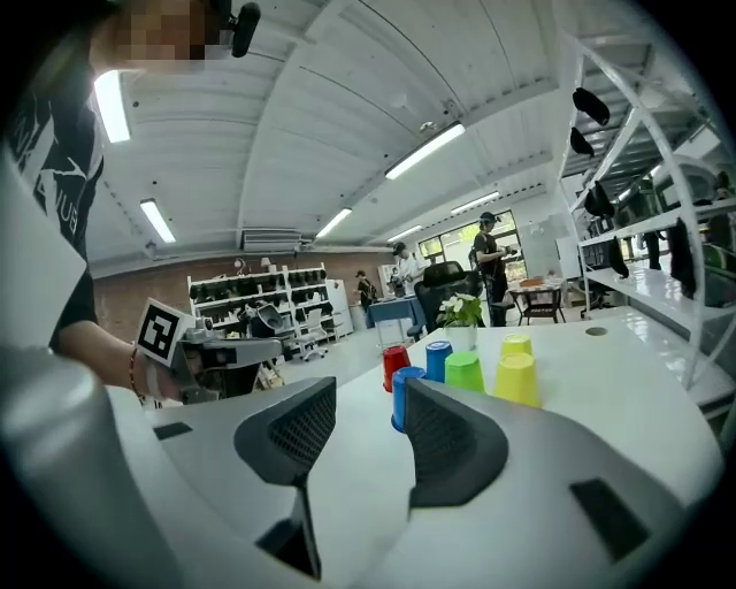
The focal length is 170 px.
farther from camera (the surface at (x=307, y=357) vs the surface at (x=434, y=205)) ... the surface at (x=434, y=205)
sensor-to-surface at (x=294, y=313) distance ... 368 centimeters
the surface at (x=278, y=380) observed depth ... 159 centimeters
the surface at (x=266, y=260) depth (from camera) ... 346 centimeters
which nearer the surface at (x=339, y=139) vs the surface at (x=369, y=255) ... the surface at (x=339, y=139)
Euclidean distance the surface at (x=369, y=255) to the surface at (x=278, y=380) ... 472 centimeters
